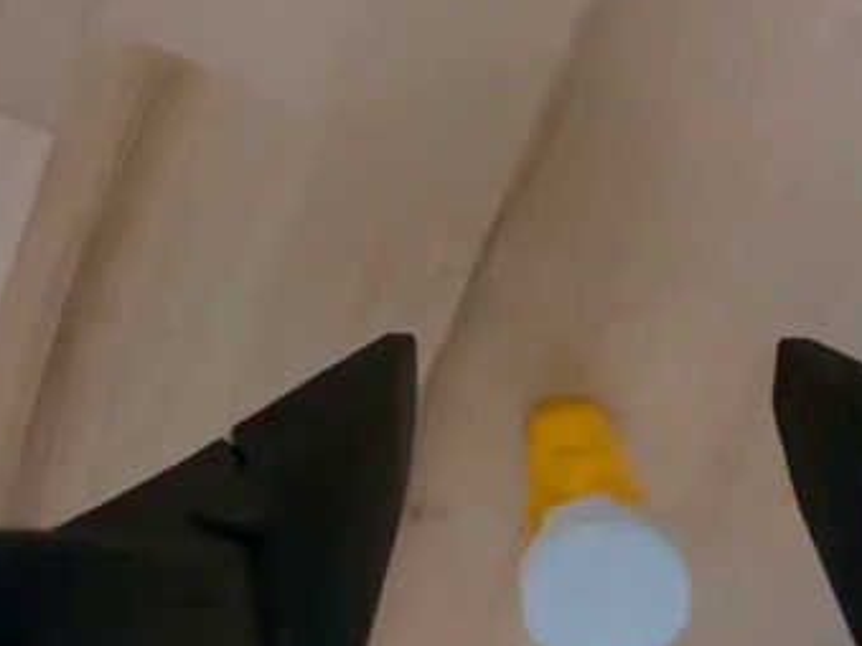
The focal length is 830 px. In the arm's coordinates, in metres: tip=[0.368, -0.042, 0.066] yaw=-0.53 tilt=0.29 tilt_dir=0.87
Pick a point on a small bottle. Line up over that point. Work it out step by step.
Small bottle: pixel (591, 535)
Going straight down, the gripper lands at: (566, 304)
Gap right in the image ≈ -0.001 m
Gap up in the image ≈ -0.026 m
Image right, in the arm's axes = (cos(yaw), sin(yaw)) = (cos(-0.53), sin(-0.53)) = (0.863, -0.506)
Image up, in the arm's axes = (-sin(yaw), cos(yaw)) = (0.506, 0.863)
Move = gap right · image right + gap up · image up = -0.001 · (0.863, -0.506) + (-0.026) · (0.506, 0.863) = (-0.014, -0.022) m
New position = tip + move = (0.368, -0.042) + (-0.014, -0.022) = (0.354, -0.064) m
Length of the move = √((-0.014)² + (-0.022)²) = 0.026 m
Lined up to begin with (within 0.02 m)? 0.026 ≥ 0.02, so no
